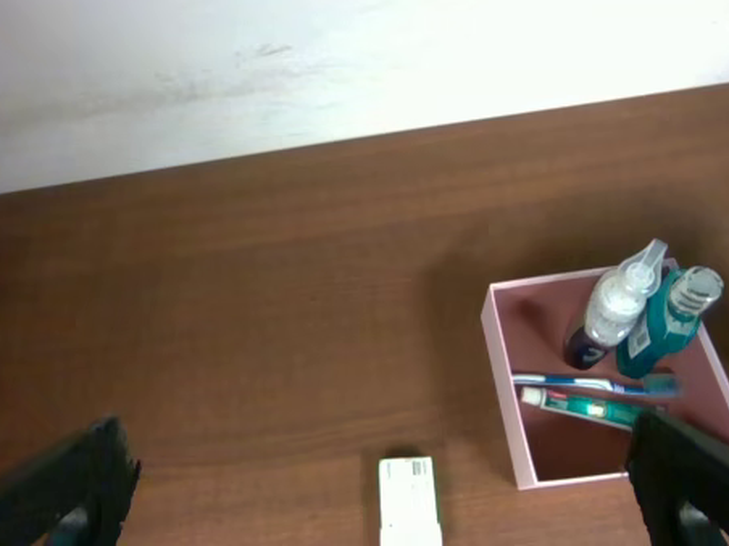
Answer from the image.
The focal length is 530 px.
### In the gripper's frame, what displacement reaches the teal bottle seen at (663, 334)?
right by 244mm, then down by 192mm, then forward by 314mm

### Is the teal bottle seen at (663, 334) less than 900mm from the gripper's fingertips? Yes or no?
yes

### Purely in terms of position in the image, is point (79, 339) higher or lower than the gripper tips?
higher

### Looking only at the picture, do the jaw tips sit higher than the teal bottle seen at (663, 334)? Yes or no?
no

